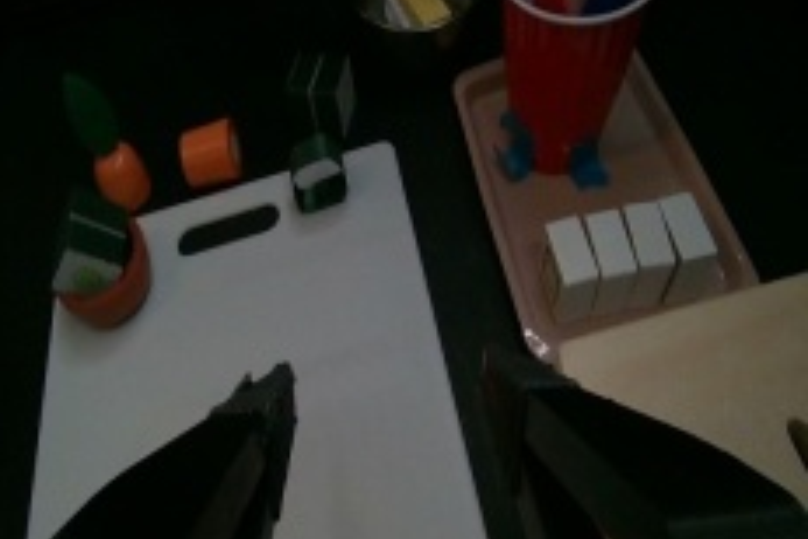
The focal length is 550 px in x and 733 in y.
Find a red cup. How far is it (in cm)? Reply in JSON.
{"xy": [564, 71], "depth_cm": 34.3}
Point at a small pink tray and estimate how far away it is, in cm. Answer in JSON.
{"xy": [645, 152], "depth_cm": 40.9}
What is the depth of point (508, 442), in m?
0.129
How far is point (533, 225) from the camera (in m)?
0.392
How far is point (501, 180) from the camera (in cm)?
41.4
